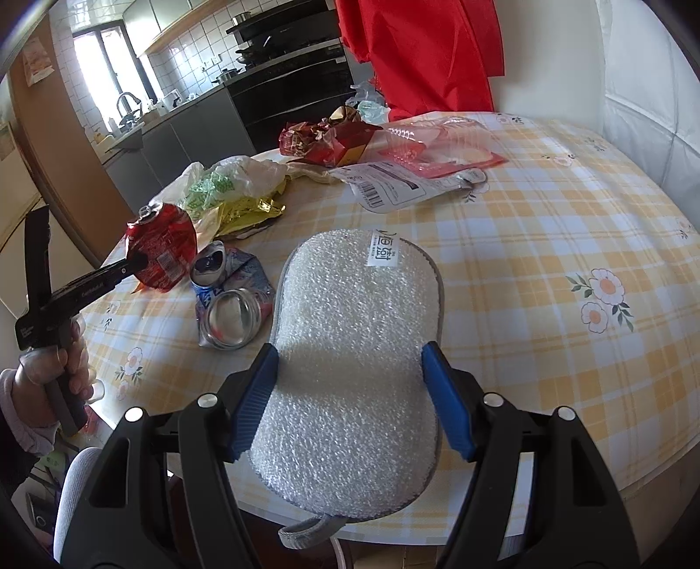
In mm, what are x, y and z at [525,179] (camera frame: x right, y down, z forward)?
(206, -119, 254)

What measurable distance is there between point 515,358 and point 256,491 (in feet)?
0.607

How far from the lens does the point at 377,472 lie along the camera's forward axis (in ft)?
0.289

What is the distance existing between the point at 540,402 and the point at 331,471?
0.123m

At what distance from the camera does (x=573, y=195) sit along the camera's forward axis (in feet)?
0.708

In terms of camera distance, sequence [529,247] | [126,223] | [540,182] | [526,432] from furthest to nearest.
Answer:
[126,223], [540,182], [529,247], [526,432]

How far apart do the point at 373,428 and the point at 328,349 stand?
0.040m

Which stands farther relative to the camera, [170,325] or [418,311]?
[170,325]

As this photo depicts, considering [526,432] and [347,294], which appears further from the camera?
[347,294]

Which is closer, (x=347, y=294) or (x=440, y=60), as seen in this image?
(x=347, y=294)

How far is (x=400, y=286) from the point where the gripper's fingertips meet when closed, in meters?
0.041

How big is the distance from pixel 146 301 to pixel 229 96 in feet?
6.408

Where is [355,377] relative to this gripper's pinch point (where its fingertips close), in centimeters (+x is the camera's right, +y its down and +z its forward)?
(0.1, 0.5, -1.9)

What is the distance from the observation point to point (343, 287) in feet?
0.429

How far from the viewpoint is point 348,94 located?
152.6 cm

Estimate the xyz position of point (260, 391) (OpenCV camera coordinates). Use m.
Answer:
(-0.033, 0.041, 0.091)

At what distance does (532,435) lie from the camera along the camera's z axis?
0.058 metres

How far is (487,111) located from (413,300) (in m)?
0.491

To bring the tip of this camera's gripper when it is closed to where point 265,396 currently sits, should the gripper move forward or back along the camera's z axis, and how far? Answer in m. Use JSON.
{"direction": "back", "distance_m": 0.034}

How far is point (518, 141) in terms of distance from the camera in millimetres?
320

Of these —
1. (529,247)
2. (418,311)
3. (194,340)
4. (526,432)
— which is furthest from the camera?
(194,340)

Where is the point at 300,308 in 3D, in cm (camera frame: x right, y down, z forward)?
(-2.4, 1.3, 12.8)

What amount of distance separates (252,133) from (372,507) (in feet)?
7.343

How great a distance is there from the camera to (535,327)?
5.85 inches

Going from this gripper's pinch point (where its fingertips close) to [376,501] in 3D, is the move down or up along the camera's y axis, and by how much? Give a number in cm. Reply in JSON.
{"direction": "down", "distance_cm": 5.3}

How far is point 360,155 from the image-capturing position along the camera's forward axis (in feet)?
1.152

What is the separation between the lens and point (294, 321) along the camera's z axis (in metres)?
0.126
